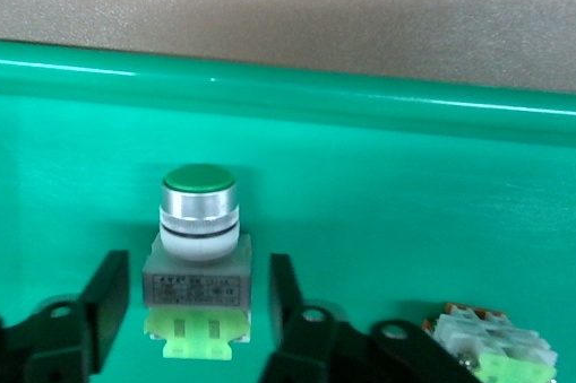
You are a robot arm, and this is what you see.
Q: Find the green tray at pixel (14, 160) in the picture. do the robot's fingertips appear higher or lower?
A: lower
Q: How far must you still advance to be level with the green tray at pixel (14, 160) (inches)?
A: 0.3 inches
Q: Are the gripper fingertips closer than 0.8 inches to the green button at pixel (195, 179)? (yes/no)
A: no
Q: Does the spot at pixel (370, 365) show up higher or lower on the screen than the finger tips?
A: lower
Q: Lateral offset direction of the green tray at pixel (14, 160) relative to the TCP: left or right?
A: left
